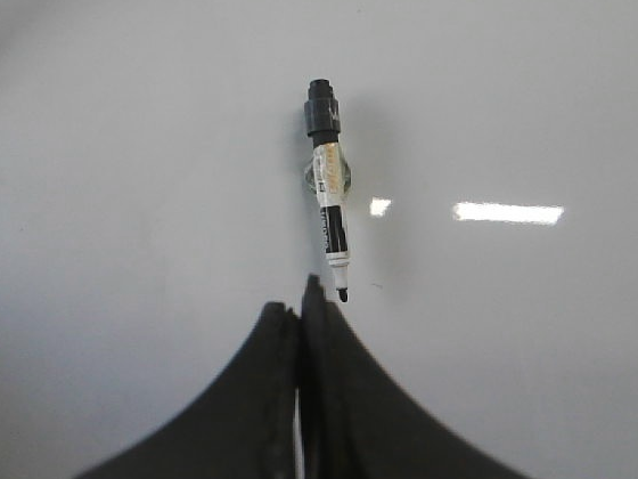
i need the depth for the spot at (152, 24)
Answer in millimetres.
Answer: 373 millimetres.
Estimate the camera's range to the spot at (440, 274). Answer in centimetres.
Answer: 36.3 centimetres.
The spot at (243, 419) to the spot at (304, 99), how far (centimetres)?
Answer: 31.6 centimetres.
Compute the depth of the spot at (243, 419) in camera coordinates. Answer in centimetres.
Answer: 7.6 centimetres.
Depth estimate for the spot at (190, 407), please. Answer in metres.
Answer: 0.079 metres.
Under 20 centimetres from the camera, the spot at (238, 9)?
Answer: Nope.
